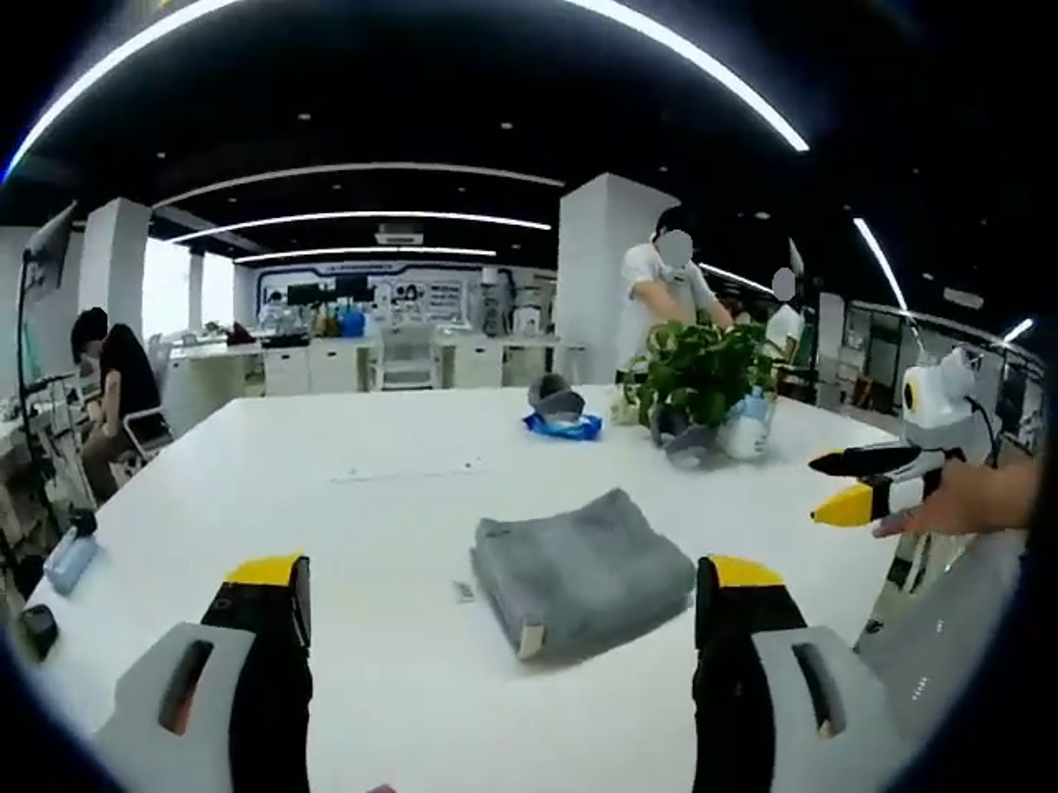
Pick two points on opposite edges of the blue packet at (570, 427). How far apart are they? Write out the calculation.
Actual size ~ 16.8 cm
Opposite edges: (526, 426), (600, 428)
Apparent size = sqrt((600 - 526)**2 + (428 - 426)**2) = 74 px
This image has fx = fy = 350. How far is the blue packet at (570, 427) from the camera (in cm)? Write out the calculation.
Depth = focal length * actual size / apparent size = 350 * 16.8 / 74 = 79.5 cm
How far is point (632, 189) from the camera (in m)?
3.146
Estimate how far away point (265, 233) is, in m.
4.564
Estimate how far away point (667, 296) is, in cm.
134.8
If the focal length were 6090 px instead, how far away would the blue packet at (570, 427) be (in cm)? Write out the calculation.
Depth = focal length * actual size / apparent size = 6090 * 16.8 / 74 = 1382.6 cm
